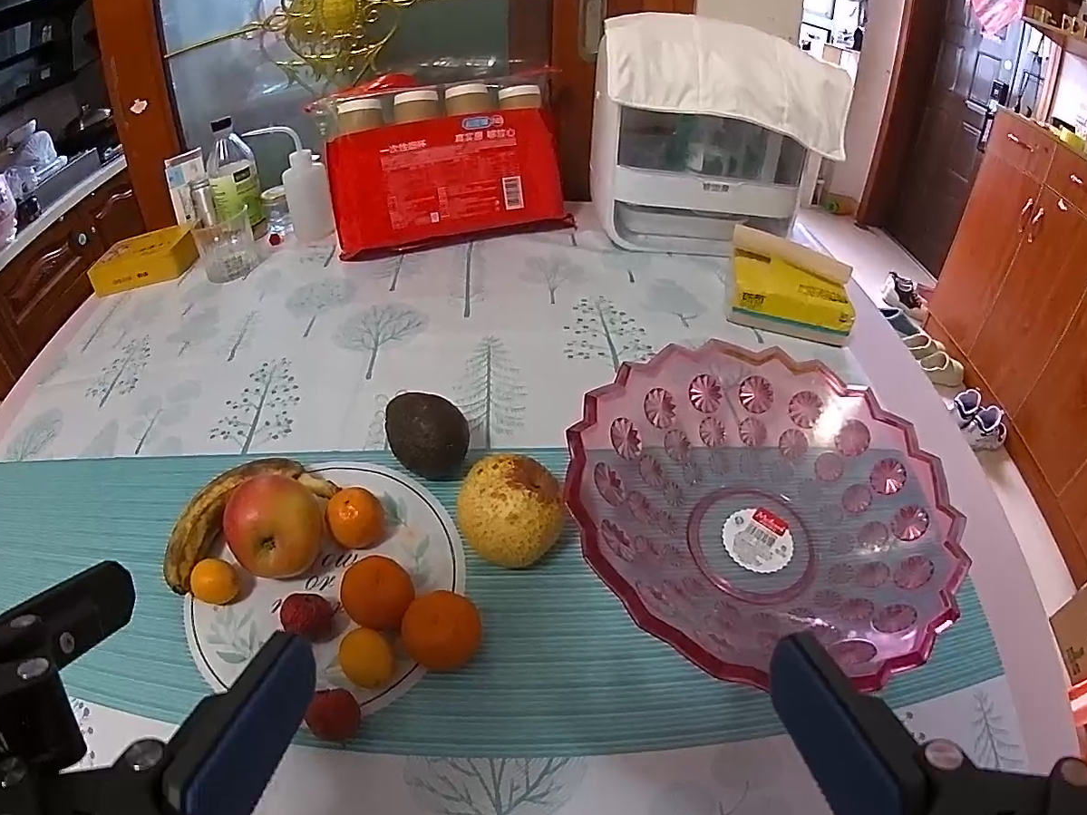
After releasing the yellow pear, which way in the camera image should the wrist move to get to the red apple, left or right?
Left
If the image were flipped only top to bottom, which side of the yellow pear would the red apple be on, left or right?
Left
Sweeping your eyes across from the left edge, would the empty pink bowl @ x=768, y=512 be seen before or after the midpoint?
After
